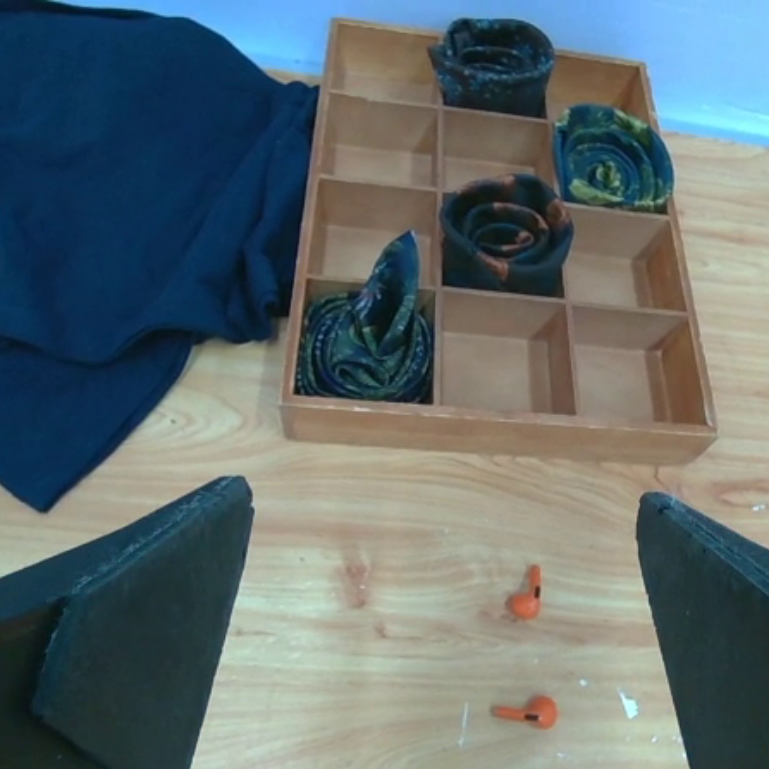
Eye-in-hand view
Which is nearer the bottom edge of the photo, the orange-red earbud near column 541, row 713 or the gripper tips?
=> The orange-red earbud near column 541, row 713 is nearer the bottom of the photo than the gripper tips.
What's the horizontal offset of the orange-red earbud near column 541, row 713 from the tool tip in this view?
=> From here, 5.2cm right.
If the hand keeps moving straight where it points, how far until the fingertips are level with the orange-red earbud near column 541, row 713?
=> About 2.8cm.
